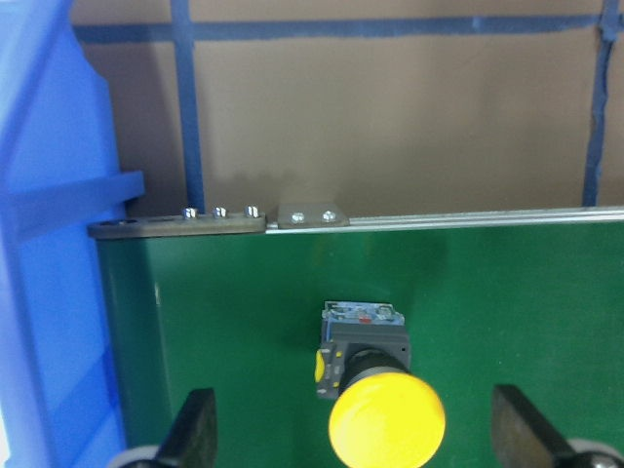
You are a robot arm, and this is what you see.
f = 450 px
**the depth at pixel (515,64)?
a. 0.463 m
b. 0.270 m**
b.

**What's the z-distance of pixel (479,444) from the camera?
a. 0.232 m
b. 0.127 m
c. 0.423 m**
a.

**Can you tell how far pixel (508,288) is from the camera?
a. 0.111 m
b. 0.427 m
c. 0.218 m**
c.

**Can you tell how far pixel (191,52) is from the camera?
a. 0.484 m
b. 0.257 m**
b.

